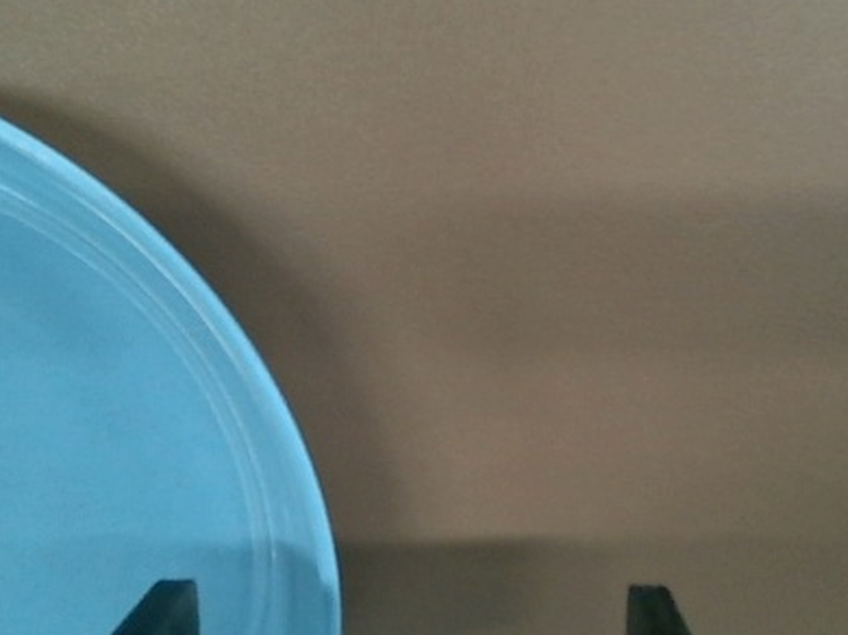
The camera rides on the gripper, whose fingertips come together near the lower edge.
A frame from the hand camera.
Getting the TCP in line with the blue plate @ 31,425 takes 0.077 meters left and 0.036 meters up.
